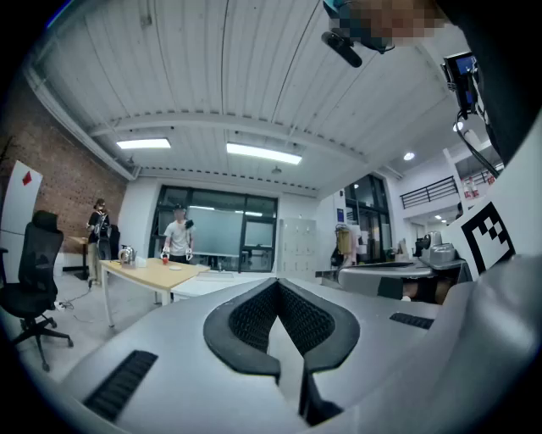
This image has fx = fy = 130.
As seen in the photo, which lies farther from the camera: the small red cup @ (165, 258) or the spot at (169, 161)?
The spot at (169, 161)
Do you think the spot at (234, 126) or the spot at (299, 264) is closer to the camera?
The spot at (234, 126)
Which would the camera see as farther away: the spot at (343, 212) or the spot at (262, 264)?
The spot at (343, 212)
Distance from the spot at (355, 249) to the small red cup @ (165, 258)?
Approximately 4.17 metres
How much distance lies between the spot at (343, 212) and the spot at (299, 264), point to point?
Approximately 2.47 metres
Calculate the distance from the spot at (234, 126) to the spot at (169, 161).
Approximately 2.24 metres
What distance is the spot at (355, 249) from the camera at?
Approximately 3.20 metres
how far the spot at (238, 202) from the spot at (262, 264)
Approximately 1.91 metres
